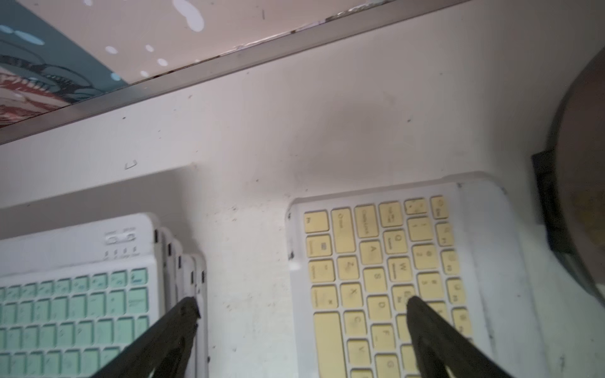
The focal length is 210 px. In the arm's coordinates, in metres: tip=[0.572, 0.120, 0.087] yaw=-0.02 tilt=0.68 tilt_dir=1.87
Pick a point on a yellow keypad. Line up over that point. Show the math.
Yellow keypad: pixel (316, 219)
Where the gripper would land: (323, 277)
Error right in the picture: about -0.004 m
Error up in the picture: about 0.039 m
Picture right, in the arm's axes = (cos(yaw), sin(yaw)) = (cos(-0.02), sin(-0.02)) = (1.000, -0.020)
Picture up, in the arm's axes = (-sin(yaw), cos(yaw)) = (0.020, 1.000)
Move = error right * picture right + error up * picture up = -0.004 * (1.000, -0.020) + 0.039 * (0.020, 1.000) = (-0.003, 0.039) m
New position = tip + move = (0.572, 0.120) + (-0.003, 0.039) = (0.569, 0.159) m
Distance to move = sqrt((-0.003)^2 + 0.039^2) = 0.039 m
Already lined up (within 0.02 m)? 0.039 >= 0.02, so no
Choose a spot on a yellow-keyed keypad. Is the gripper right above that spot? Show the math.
Yellow-keyed keypad: pixel (395, 244)
Where the gripper would land: (323, 277)
Error right in the picture: about 0.051 m
Error up in the picture: about 0.023 m
Picture right, in the arm's axes = (cos(yaw), sin(yaw)) = (cos(-0.02), sin(-0.02)) = (1.000, -0.020)
Picture up, in the arm's axes = (-sin(yaw), cos(yaw)) = (0.020, 1.000)
Move = error right * picture right + error up * picture up = 0.051 * (1.000, -0.020) + 0.023 * (0.020, 1.000) = (0.051, 0.022) m
New position = tip + move = (0.572, 0.120) + (0.051, 0.022) = (0.623, 0.142) m
Distance to move = sqrt(0.051^2 + 0.022^2) = 0.056 m
Lined up (within 0.02 m)? 0.056 >= 0.02, so no
